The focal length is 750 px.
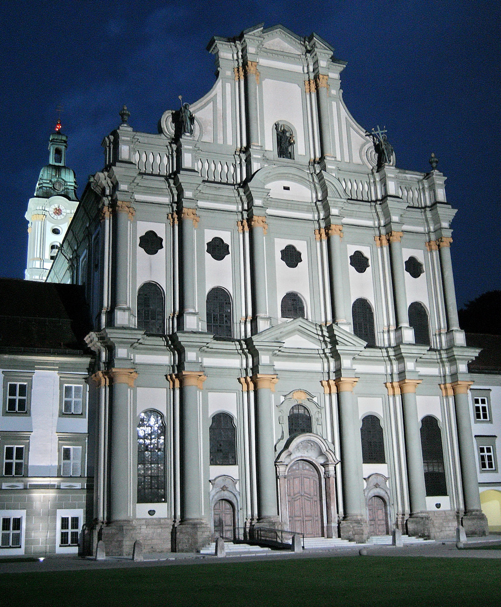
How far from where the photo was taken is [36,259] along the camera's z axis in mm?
71375

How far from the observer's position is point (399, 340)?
35094 mm

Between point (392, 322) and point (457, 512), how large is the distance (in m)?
9.21

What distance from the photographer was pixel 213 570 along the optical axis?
64.8 ft

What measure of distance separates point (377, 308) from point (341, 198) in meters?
5.56

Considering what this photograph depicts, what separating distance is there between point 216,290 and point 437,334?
37.0ft

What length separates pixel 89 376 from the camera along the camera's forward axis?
106ft

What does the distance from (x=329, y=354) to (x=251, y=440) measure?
5330 mm

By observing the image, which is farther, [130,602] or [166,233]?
[166,233]

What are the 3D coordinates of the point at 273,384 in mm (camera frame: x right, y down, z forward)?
(986, 3519, 32406)

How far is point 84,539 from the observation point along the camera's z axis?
29688mm

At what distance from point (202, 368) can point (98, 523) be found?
7.41 meters

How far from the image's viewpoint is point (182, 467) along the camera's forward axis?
30.2 metres

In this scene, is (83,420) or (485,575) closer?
(485,575)

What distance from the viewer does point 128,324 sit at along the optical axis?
30.9 metres

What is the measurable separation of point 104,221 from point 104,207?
61cm

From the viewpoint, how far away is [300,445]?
32312 mm

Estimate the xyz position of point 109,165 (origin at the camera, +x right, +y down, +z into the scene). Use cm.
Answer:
(-624, -611, 3312)

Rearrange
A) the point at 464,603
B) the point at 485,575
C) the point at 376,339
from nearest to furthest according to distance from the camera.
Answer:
the point at 464,603, the point at 485,575, the point at 376,339

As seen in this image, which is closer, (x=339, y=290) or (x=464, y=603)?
(x=464, y=603)

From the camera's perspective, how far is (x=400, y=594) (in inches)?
552

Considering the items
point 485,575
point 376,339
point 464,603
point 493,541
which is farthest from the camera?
point 376,339

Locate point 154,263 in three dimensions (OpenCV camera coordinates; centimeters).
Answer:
(-420, -174, 3281)
